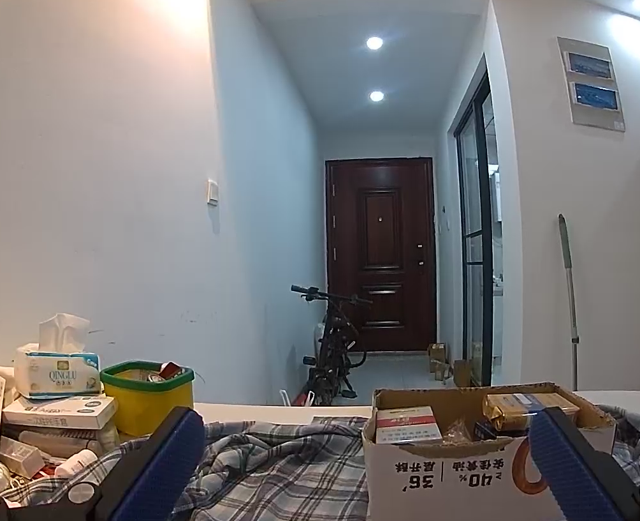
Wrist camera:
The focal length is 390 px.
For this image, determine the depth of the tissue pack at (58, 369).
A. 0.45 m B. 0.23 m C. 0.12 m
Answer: A.
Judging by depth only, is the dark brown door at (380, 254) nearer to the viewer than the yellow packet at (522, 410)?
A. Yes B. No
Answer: B.
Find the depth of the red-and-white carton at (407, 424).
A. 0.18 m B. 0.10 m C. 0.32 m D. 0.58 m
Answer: C.
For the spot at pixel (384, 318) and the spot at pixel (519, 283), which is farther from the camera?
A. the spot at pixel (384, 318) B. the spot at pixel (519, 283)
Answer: A.
